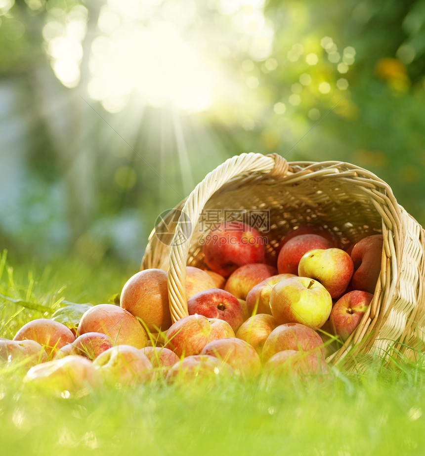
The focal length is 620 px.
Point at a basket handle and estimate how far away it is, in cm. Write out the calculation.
Position in the image: (194, 213)
Edge pixels: (171, 315), (251, 152)
Size in the image = √((251 - 171)² + (315 - 152)²) = 182 px
True size ≈ 23.3 cm
Distance from the camera = focal length · true size / size in the image = 620 · 23.3 / 182 = 79.4 cm
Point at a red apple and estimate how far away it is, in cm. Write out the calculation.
Position in the image: (65, 374)
Edge pixels: (27, 374), (99, 376)
Size in the image = √((99 - 27)² + (376 - 374)²) = 72 px
True size ≈ 7.2 cm
Distance from the camera = focal length · true size / size in the image = 620 · 7.2 / 72 = 62.0 cm
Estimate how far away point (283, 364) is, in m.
0.674
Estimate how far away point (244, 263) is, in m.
0.954
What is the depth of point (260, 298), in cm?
84.2
